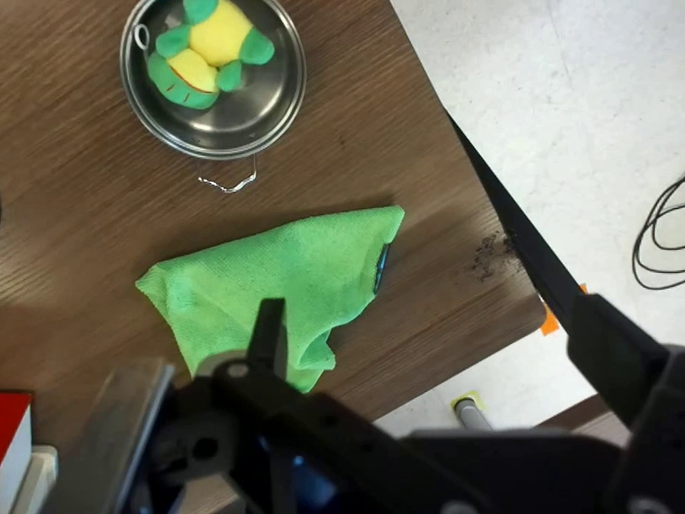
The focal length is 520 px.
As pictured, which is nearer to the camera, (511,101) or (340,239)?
(340,239)

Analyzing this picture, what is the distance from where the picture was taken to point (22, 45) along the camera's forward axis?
0.956 ft

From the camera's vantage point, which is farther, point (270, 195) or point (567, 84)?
point (567, 84)

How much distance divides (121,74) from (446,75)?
93.2 cm

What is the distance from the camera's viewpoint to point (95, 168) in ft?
1.087

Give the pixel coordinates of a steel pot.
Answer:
(261, 108)

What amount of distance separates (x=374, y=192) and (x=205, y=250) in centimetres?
12.6

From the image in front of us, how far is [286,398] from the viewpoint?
98 millimetres

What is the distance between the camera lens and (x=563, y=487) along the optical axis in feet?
0.273

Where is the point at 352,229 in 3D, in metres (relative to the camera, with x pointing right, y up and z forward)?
(0.007, 0.020, 0.372)

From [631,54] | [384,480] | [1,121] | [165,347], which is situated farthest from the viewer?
[631,54]

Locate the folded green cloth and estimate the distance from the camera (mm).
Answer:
[270, 268], 366 mm

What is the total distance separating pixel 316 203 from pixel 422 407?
125.2 cm

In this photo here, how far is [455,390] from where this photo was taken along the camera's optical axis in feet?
4.893

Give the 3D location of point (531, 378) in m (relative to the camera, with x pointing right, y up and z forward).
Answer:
(0.550, -0.352, 1.520)

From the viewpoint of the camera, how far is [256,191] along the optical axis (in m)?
0.358

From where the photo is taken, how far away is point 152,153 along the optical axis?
1.090ft

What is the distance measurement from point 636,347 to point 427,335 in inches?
12.74

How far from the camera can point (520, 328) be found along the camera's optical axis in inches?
18.11
